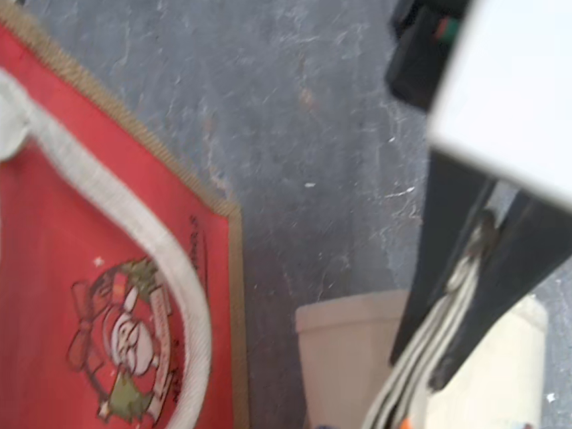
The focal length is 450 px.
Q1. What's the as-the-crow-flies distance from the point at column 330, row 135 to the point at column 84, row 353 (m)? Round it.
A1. ~0.27 m

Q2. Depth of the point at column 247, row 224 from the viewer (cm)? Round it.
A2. ~41 cm

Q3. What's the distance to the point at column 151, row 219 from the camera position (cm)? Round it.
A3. ~26 cm

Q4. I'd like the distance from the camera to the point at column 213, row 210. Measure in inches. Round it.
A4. ~16 in

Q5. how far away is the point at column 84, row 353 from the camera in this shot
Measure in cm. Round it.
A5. ~25 cm

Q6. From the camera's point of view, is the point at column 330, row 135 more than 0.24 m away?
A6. Yes

